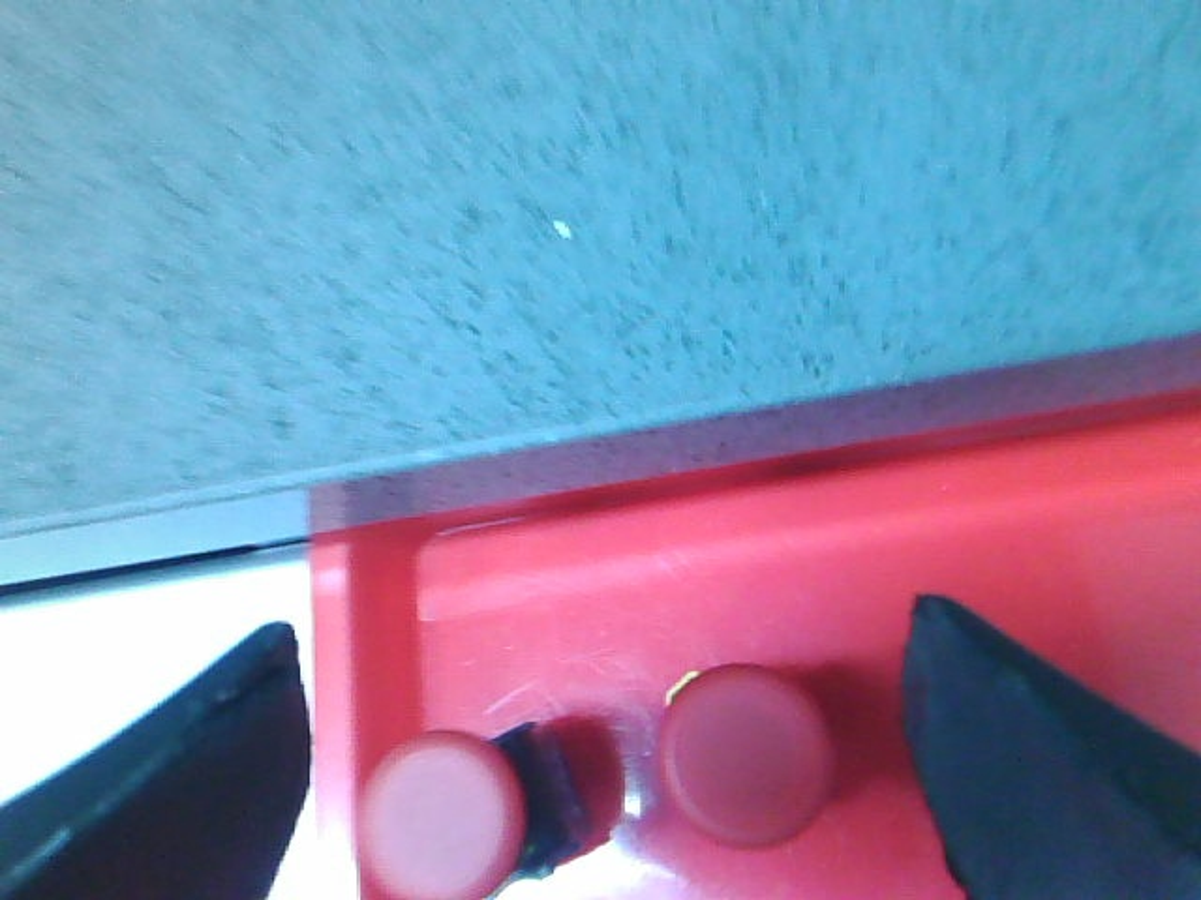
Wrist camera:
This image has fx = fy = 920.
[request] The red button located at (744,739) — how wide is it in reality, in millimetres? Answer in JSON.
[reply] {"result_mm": 35}
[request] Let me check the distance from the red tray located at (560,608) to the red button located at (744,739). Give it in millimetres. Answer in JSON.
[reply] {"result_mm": 101}
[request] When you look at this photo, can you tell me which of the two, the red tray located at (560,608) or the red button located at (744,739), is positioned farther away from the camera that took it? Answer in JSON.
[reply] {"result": "red tray"}
